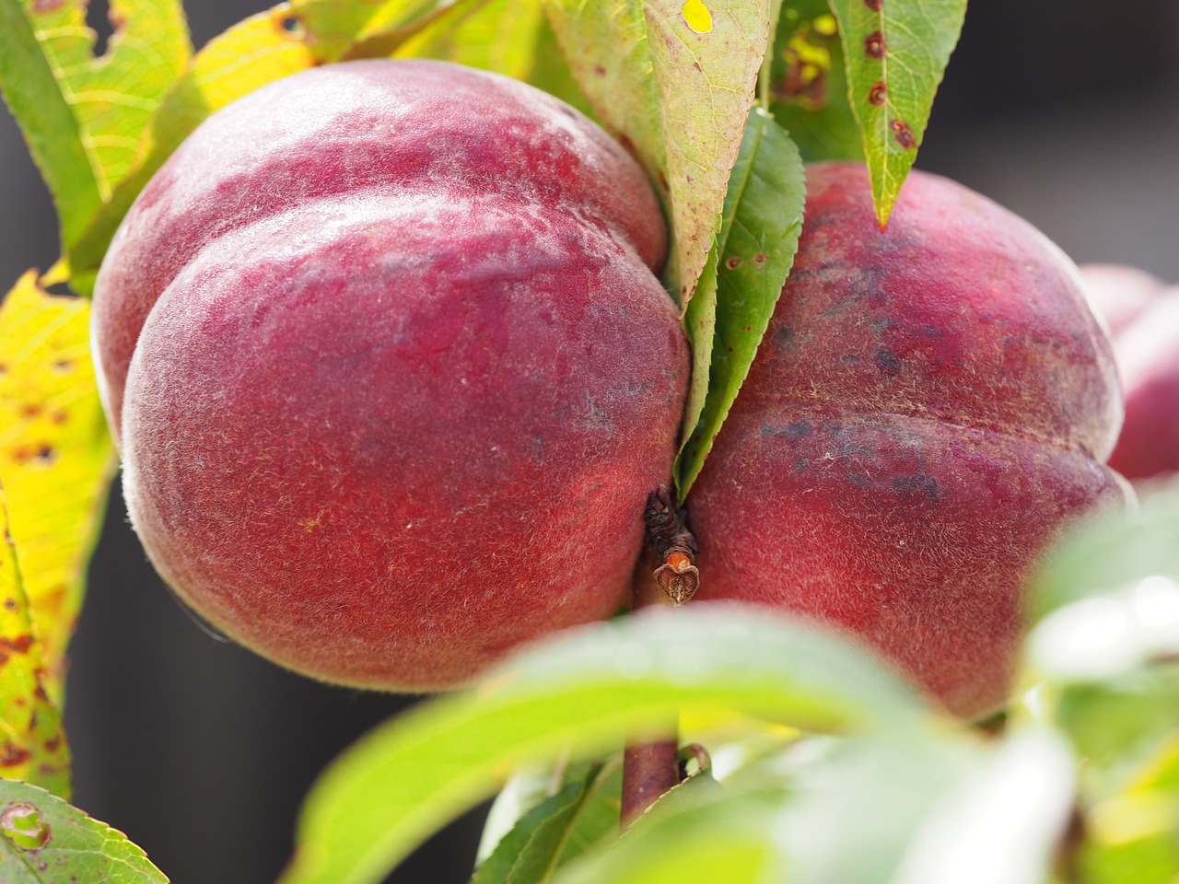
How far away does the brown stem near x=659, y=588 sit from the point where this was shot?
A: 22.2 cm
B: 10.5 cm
A
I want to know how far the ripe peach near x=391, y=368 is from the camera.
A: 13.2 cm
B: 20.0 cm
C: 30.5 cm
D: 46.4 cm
B
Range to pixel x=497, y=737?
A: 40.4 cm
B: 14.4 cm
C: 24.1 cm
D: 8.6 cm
B
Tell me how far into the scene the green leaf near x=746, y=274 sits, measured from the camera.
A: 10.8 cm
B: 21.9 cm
B
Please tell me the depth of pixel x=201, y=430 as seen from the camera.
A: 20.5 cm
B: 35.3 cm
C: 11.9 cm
A
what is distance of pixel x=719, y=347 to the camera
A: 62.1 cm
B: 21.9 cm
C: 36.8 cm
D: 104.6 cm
B
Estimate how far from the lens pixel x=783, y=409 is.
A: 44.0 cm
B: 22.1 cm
B
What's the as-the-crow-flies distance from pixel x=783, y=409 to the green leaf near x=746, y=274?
1.7 cm
